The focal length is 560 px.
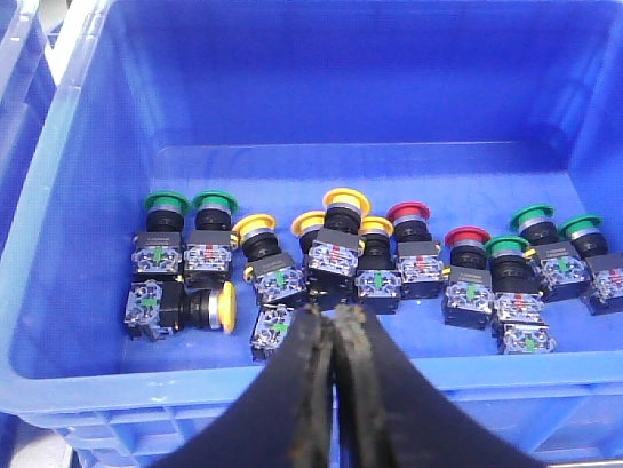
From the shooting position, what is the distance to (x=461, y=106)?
0.53 metres

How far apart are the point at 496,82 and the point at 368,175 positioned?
14.4cm

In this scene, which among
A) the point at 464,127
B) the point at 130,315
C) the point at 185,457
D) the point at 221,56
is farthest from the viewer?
the point at 464,127

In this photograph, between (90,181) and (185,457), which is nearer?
(185,457)

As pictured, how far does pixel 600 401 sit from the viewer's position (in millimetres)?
290

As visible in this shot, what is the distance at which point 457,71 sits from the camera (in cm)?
49.2

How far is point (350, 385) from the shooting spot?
9.6 centimetres

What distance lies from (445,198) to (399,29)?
159 mm

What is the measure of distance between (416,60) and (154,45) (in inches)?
8.61

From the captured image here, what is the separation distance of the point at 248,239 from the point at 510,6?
0.922 ft

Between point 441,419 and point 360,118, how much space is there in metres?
0.47

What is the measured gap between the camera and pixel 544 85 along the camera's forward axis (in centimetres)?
50.9

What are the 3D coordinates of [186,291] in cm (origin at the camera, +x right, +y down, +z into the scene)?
(-9.5, 4.4, 43.6)

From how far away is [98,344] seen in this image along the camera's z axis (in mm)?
366

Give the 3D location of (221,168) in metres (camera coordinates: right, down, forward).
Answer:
(-0.085, -0.062, 0.532)

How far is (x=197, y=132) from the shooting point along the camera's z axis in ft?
1.75

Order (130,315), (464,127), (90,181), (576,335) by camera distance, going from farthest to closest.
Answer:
(464,127) > (576,335) > (130,315) > (90,181)

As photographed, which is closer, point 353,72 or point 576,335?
point 576,335

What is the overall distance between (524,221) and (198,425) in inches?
12.69

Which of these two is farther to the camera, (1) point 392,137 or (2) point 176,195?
(1) point 392,137

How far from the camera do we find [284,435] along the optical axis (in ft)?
0.24

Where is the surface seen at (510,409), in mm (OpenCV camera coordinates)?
(102, 90, 289)

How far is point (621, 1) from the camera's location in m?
0.43
